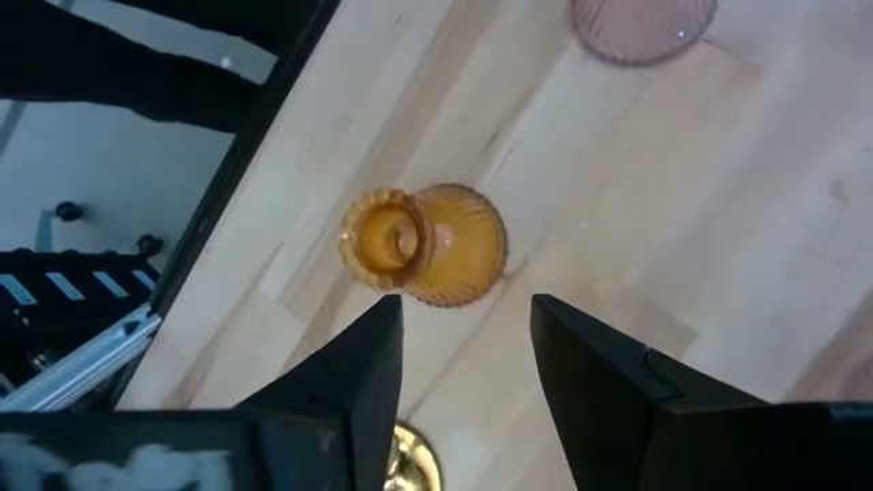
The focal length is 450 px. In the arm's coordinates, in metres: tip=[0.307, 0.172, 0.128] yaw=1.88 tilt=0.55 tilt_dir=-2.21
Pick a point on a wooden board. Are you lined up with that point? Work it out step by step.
Wooden board: at (674, 175)
Going straight down, the gripper lands at: (540, 295)
Error right in the image ≈ 0.066 m
Error up in the image ≈ 0.060 m
Image right, in the arm's axes = (cos(yaw), sin(yaw)) = (cos(1.88), sin(1.88)) = (-0.304, 0.953)
Image up, in the arm's axes = (-sin(yaw), cos(yaw)) = (-0.953, -0.304)
Move = error right × image right + error up × image up = 0.066 × (-0.304, 0.953) + 0.060 × (-0.953, -0.304) = (-0.077, 0.045) m
Target = tip + move = (0.307, 0.172) + (-0.077, 0.045) = (0.230, 0.217) m
Distance to move = √((-0.077)² + 0.045²) = 0.089 m
Lined up (within 0.02 m)? 0.089 ≥ 0.02, so no
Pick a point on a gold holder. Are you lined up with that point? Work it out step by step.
Gold holder: at (413, 465)
Going straight down, the gripper lands at: (540, 295)
Error right in the image ≈ -0.071 m
Error up in the image ≈ -0.096 m
Image right, in the arm's axes = (cos(yaw), sin(yaw)) = (cos(1.88), sin(1.88)) = (-0.304, 0.953)
Image up, in the arm's axes = (-sin(yaw), cos(yaw)) = (-0.953, -0.304)
Move = error right × image right + error up × image up = -0.071 × (-0.304, 0.953) + (-0.096) × (-0.953, -0.304) = (0.113, -0.038) m
Target = tip + move = (0.307, 0.172) + (0.113, -0.038) = (0.420, 0.134) m
Distance to move = √(0.113² + (-0.038)²) = 0.119 m
Lined up (within 0.02 m)? 0.119 ≥ 0.02, so no
